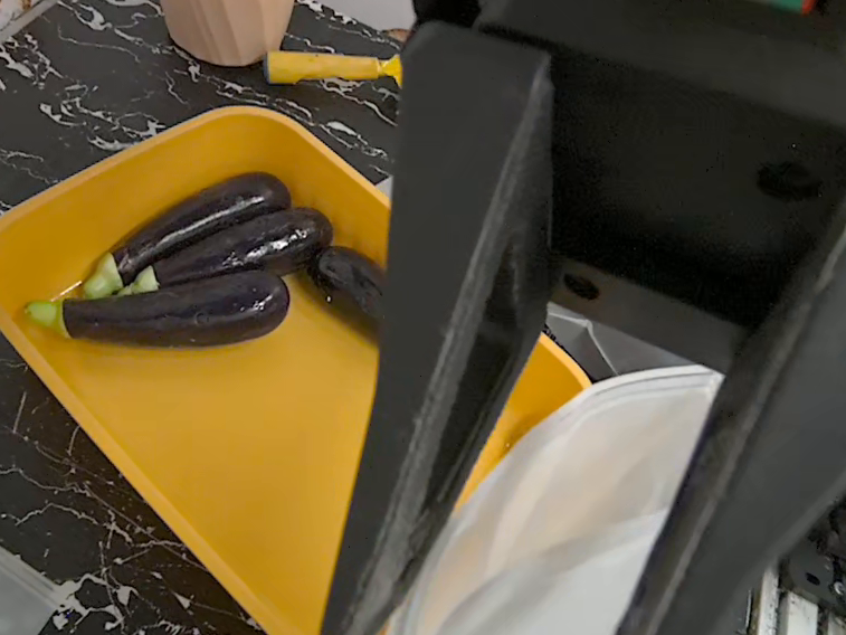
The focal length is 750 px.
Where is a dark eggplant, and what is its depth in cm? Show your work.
Position in the image: (275, 242)
Endpoints: (151, 265), (331, 233)
Span in the image = sqrt((331 - 151)^2 + (265 - 233)^2) = 183 px
Real span ≈ 12.4 cm
Distance from the camera = focal length * real span / span in the image = 750 * 12.4 / 183 = 50.8 cm
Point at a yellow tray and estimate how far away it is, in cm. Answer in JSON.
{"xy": [230, 433], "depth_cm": 47.8}
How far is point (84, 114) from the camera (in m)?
0.61
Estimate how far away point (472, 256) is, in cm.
9.2
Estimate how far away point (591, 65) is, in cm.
9.7
